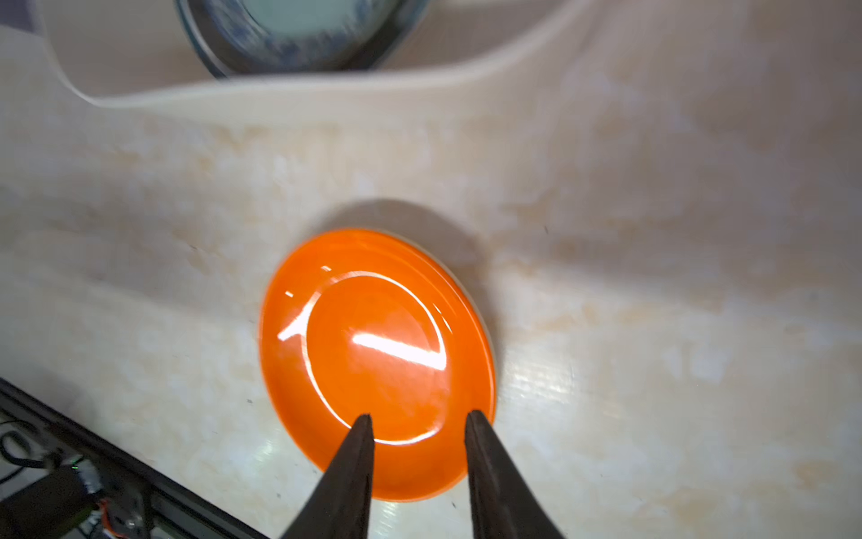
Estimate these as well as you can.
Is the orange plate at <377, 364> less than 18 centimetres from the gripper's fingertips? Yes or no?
yes

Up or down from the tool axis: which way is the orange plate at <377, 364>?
down

